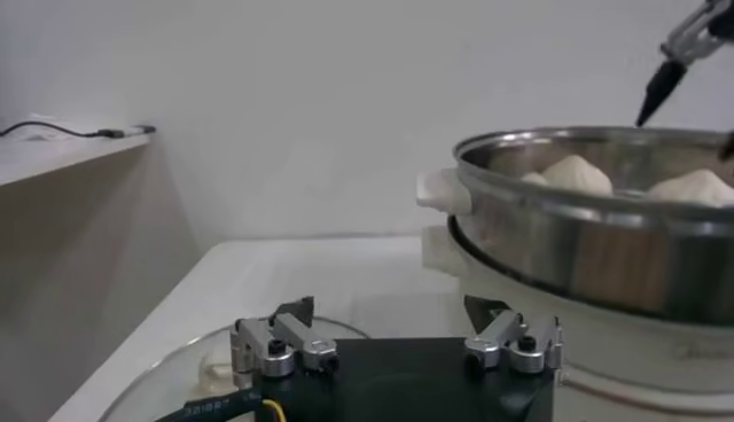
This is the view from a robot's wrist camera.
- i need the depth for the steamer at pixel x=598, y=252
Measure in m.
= 0.22
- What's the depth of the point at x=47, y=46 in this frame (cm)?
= 61
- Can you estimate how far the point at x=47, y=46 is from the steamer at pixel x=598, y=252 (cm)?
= 83
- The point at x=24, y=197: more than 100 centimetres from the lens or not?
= No.
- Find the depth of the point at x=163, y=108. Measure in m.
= 0.64
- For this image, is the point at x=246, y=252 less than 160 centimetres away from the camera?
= Yes.
